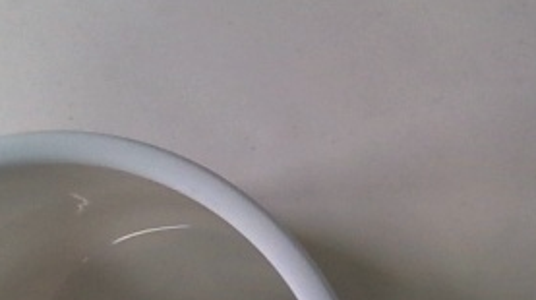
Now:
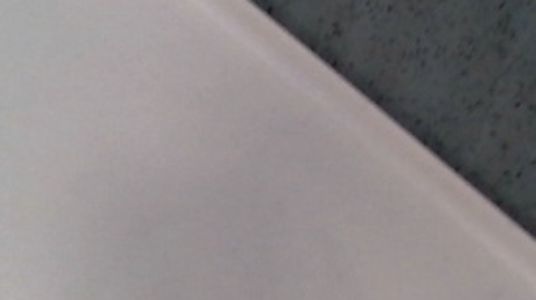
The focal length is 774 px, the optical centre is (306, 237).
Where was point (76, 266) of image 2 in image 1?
[197, 95]
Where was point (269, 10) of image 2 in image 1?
out of view
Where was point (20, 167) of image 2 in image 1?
[90, 0]
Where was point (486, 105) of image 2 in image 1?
out of view
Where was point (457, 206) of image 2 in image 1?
out of view
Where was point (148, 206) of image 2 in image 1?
out of view
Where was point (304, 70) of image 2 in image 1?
out of view
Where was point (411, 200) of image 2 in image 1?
out of view
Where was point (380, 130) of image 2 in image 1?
out of view
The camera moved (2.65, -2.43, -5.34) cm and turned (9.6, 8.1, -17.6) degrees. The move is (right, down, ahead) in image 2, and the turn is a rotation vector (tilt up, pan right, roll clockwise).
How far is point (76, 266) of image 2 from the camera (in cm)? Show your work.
Match in image 1: (197, 95)
Lens distortion: small
Corrected for the turn = (197, 95) rotated by (-9.6, -8.1, 17.6) degrees = (116, 179)
Parallax in y = 179 - 266 = -87 px
Pixels from centre = 179 - 237 = -58 px
Depth = (focal length · move down - pixels from centre · move ahead) / parallax = (774 · (-2.43) - (-58) · (-5.34)) / (-87) = (-1880.82 - 309.72) / (-87) = -2190.54 / (-87) = 25.2 cm
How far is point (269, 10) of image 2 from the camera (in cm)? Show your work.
Match in image 1: out of view, so can't triangulate
Depth by eye ≈ 28.2 cm
